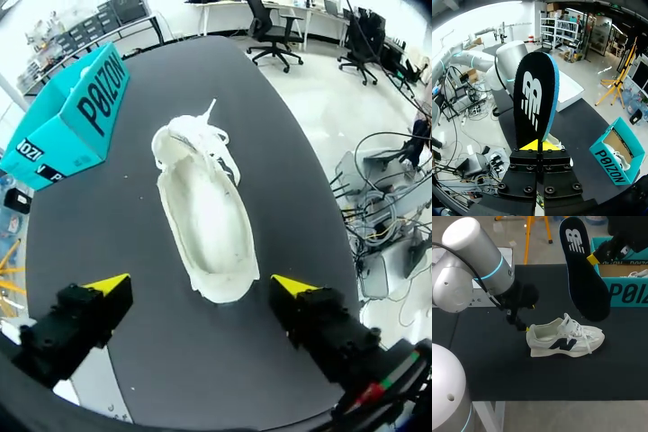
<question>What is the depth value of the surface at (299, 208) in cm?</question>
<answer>~27.2 cm.</answer>
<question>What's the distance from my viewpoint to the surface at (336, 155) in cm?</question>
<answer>~113.6 cm.</answer>
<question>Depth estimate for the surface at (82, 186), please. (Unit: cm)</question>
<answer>~33.2 cm.</answer>
